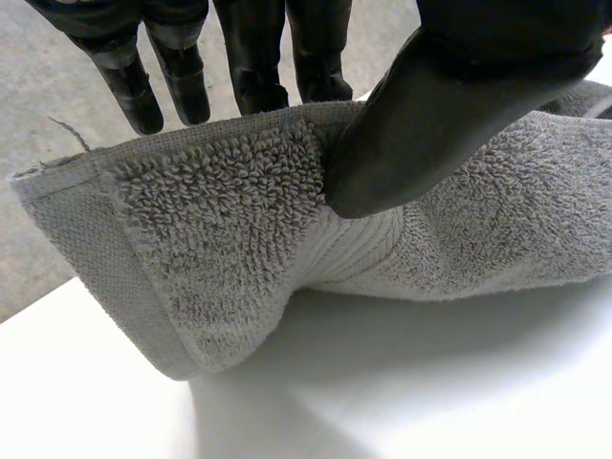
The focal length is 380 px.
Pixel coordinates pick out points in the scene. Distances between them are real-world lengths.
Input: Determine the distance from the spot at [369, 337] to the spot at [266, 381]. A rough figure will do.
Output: roughly 79 mm
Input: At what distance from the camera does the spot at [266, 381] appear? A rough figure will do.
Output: roughly 263 mm
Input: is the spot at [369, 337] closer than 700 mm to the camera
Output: yes
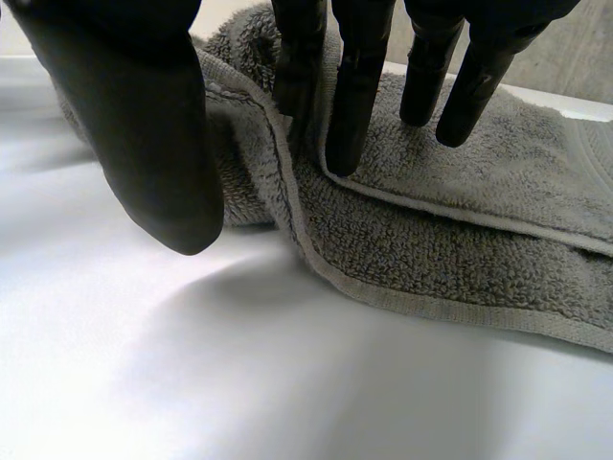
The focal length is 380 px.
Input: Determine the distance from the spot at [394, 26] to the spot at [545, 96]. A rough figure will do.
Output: roughly 330 mm
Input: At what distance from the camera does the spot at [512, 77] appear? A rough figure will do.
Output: roughly 633 mm
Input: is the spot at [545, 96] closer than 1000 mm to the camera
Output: yes
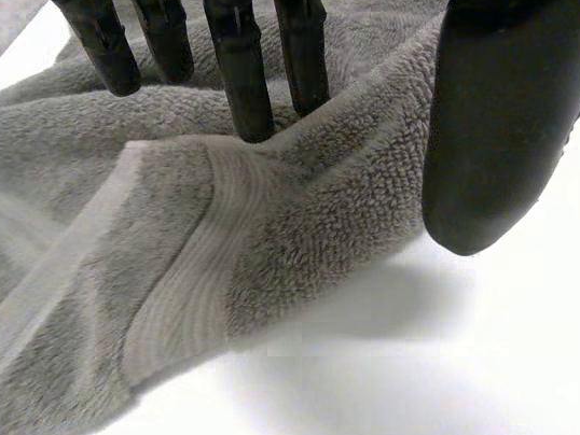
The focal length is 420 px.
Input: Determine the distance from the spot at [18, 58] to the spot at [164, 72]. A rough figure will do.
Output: roughly 530 mm
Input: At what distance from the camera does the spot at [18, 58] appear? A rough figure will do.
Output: roughly 568 mm
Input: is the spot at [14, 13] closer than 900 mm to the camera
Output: yes
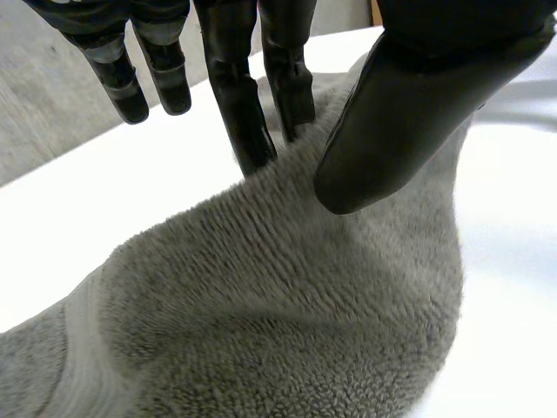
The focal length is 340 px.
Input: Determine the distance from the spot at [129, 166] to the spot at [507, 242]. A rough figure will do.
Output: roughly 422 mm
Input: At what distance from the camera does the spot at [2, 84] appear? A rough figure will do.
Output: roughly 523 mm
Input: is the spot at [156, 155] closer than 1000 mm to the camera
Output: yes
